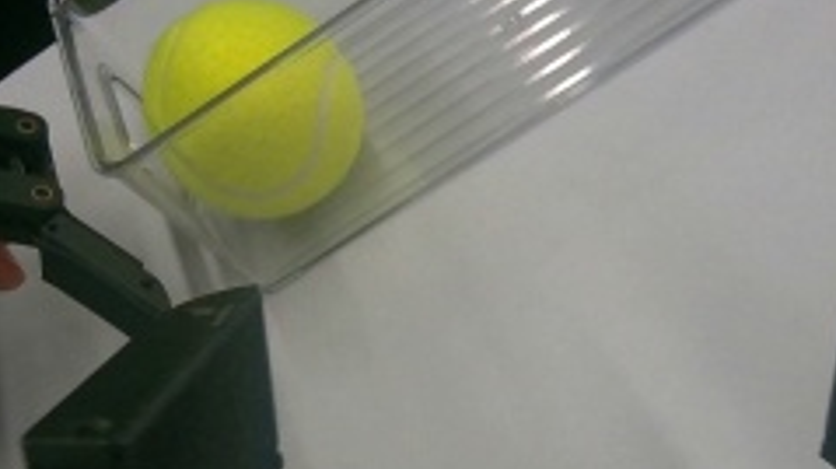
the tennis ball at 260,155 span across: 6.2cm
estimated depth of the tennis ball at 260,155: 22.5cm
